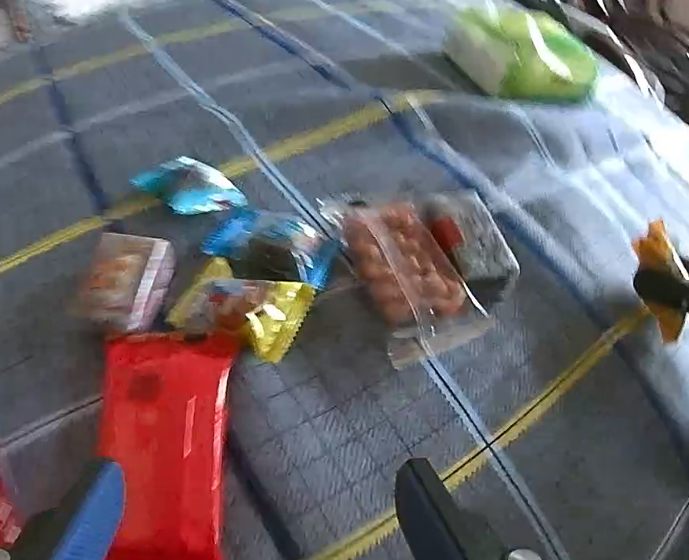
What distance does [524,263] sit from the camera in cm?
28.0

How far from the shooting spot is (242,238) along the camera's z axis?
245mm

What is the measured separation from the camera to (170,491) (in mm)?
164

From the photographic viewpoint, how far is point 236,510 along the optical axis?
6.88 inches

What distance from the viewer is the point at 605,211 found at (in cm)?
33.0

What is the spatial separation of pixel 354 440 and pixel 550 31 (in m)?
0.41

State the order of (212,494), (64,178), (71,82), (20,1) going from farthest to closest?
(20,1) → (71,82) → (64,178) → (212,494)

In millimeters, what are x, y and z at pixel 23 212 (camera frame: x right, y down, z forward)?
(-200, -48, 255)

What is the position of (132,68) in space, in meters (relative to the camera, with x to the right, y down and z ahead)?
(-0.178, -0.193, 0.369)

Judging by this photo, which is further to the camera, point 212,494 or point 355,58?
point 355,58

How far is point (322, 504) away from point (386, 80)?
0.34 m

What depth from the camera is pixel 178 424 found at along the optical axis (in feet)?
0.59

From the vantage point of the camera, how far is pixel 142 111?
328 mm

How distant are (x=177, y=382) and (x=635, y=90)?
25.10 inches

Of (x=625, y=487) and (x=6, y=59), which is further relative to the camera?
(x=6, y=59)

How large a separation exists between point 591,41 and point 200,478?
1.17 meters

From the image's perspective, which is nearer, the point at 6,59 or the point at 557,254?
the point at 557,254

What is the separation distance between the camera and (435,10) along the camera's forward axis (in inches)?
21.17

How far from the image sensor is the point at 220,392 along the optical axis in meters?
0.19

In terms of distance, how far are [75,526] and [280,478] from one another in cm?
12.2

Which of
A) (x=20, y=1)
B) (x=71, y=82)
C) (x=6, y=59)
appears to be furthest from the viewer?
(x=20, y=1)

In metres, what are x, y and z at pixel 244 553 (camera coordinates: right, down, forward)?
(-0.036, 0.107, 0.165)

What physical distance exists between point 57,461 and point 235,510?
83 mm
